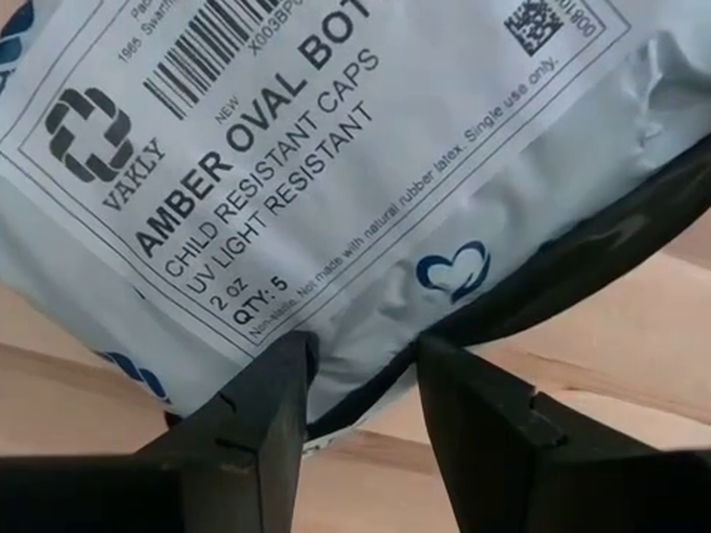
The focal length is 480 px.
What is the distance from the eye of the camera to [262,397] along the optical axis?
0.073 metres

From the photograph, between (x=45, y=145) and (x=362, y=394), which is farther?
(x=362, y=394)

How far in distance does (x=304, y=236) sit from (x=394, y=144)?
2.7 cm

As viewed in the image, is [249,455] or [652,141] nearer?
[249,455]

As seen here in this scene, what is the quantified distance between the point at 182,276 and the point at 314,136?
0.134ft

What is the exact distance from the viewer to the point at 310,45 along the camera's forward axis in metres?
0.093

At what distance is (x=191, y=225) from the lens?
3.87 inches

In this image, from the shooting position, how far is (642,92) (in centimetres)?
10.4

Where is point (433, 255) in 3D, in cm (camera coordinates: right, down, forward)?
(1.7, -0.2, 10.8)

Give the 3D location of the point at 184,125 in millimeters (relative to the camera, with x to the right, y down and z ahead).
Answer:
(-34, -28, 94)

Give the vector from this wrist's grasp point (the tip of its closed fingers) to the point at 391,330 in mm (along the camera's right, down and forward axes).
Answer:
(5, -4, 4)

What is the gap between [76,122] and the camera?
0.090 m

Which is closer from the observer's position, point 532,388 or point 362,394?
point 532,388

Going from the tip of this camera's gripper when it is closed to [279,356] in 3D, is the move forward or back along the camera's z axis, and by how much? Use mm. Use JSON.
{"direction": "back", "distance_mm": 19}

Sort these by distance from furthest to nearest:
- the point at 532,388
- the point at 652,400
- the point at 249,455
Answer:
the point at 652,400, the point at 532,388, the point at 249,455

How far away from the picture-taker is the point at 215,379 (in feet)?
0.361

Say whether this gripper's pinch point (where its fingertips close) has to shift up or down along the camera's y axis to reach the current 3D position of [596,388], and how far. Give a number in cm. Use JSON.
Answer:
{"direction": "down", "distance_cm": 2.2}

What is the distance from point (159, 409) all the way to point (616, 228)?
0.136m

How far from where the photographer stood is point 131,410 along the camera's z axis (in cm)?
14.6

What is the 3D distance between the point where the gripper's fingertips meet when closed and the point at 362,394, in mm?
15

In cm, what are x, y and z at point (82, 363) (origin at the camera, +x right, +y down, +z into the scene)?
(-8.2, 2.9, 13.8)

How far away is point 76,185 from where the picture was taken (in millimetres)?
93

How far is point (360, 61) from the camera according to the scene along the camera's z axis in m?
0.095

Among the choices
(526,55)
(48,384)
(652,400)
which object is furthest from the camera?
(652,400)

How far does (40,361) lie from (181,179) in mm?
84

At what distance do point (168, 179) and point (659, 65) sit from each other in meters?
0.103
